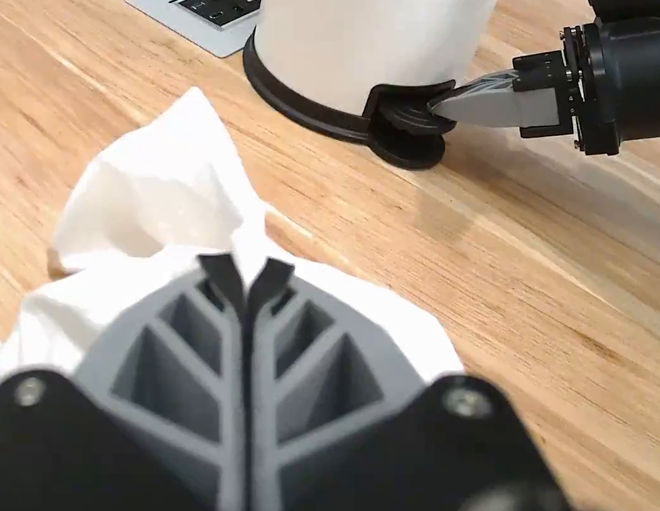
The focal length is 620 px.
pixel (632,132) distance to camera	14 inches
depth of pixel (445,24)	15 inches
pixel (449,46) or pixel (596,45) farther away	pixel (449,46)
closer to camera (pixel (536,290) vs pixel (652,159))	pixel (536,290)
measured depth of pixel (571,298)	16 inches
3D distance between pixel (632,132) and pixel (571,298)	4 inches
